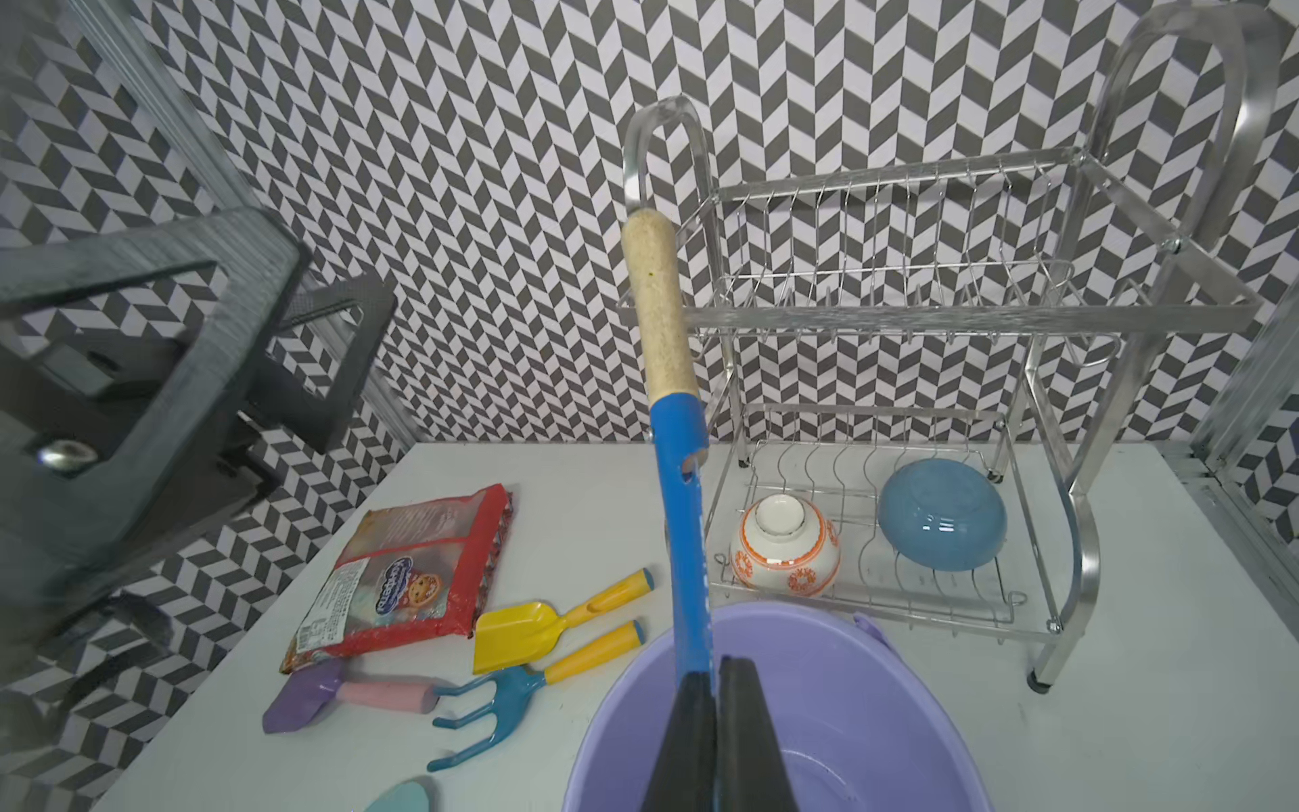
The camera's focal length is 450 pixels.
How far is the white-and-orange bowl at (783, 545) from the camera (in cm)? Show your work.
Physical size: about 9.6 cm
Opposite edges: (737, 534), (840, 554)
Size in the image = sqrt((840 - 737)^2 + (554 - 534)^2) = 105 px
Distance from the camera = focal length * physical size / size in the image = 450 * 9.6 / 105 = 41.1 cm
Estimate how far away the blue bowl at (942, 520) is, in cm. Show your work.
Physical size: about 10.2 cm
Opposite edges: (921, 566), (965, 464)
Size in the image = sqrt((965 - 921)^2 + (566 - 464)^2) = 111 px
Distance from the camera = focal length * physical size / size in the image = 450 * 10.2 / 111 = 41.4 cm
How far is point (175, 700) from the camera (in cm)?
54.6
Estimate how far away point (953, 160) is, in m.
0.415
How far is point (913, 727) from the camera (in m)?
0.246
